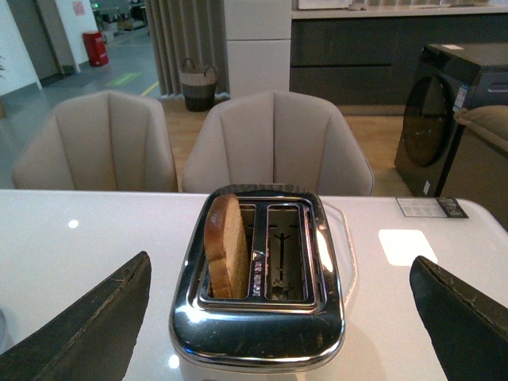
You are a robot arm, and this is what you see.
TCP advance needed to reach the toaster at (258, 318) (centimeters):
10.1
vertical aim offset for the toaster, gripper frame (centimeters; use signs: + is up):
-15.3
the bread forward distance from tips along the approach axis (centimeters):
15.3
the bread lateral displacement from the fingertips (centimeters; use signs: + is left):
+3.6
